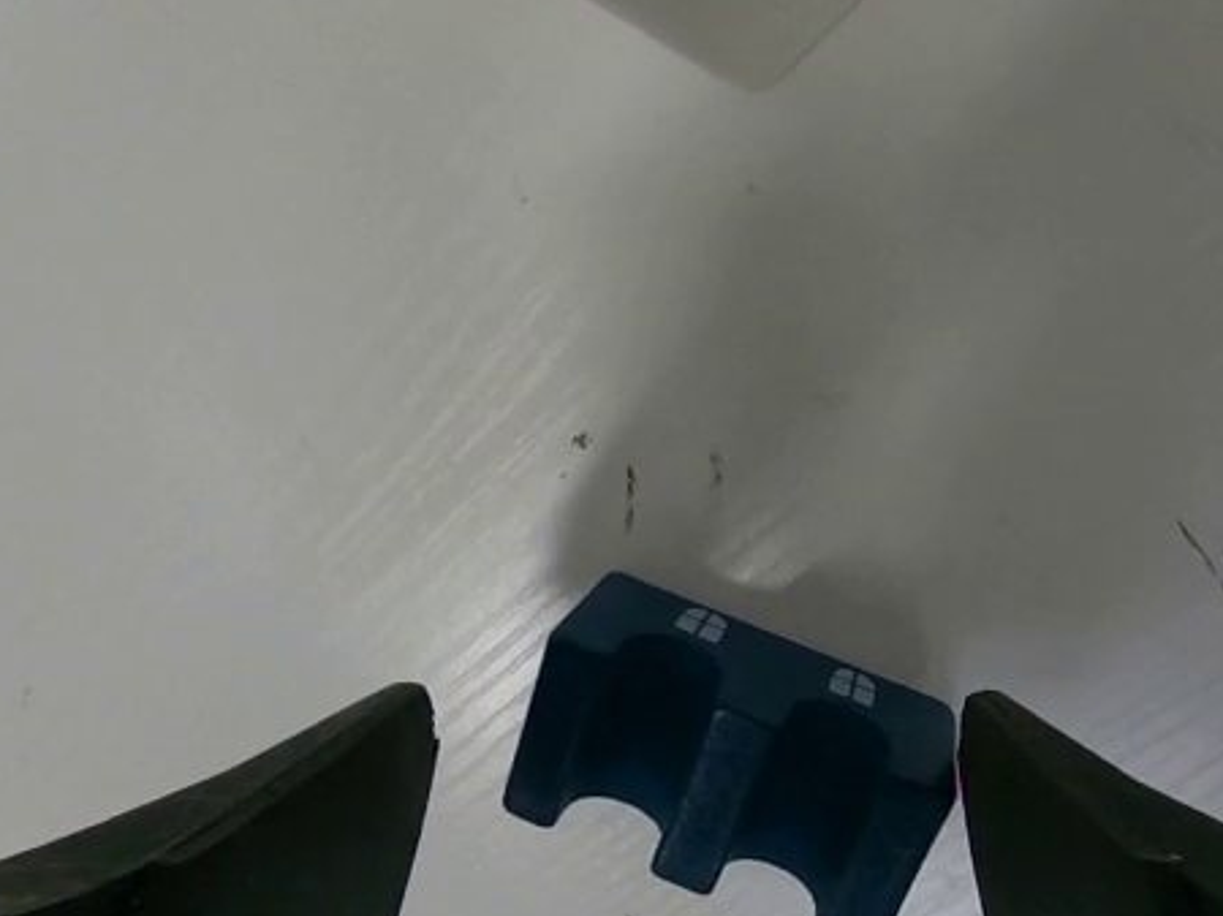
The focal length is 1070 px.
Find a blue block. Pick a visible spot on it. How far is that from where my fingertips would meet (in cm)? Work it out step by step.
Where the fingertips would meet: pixel (691, 716), depth: about 14.9 cm
Blue block: pixel (767, 751), depth: about 14.7 cm
Ahead = object depth - fingertip depth = 14.7 - 14.9 = -0.2 cm
Right of the fingertips: about 1.1 cm
Down from the fingertips: about 0.5 cm
Straight-line distance = sqrt(ahead^2 + right^2 + down^2) = sqrt((-0.2)^2 + 1.1^2 + 0.5^2) = 1.2 cm
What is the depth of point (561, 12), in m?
0.146
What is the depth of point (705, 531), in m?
0.165
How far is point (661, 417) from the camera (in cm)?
16.1
